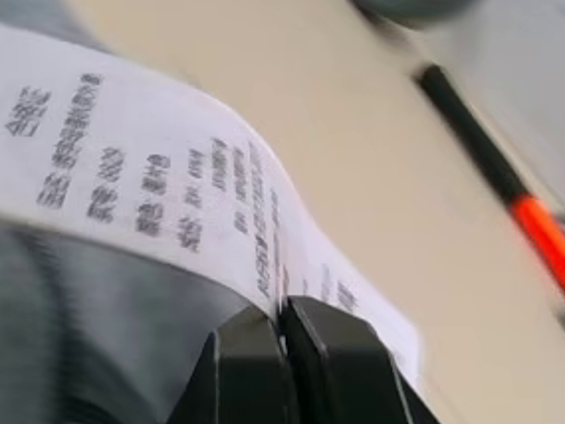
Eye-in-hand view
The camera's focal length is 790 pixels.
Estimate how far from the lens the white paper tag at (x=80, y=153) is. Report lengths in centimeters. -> Somewhere near 10.1 cm.
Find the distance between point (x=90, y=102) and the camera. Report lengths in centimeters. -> Estimated at 11.0 cm.
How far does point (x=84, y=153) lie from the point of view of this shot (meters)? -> Looks like 0.101 m.
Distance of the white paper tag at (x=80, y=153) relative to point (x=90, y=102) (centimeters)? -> That's roughly 1.2 cm.
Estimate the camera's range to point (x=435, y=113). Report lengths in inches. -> Maybe 22.1 in.
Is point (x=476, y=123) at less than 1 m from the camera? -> Yes.
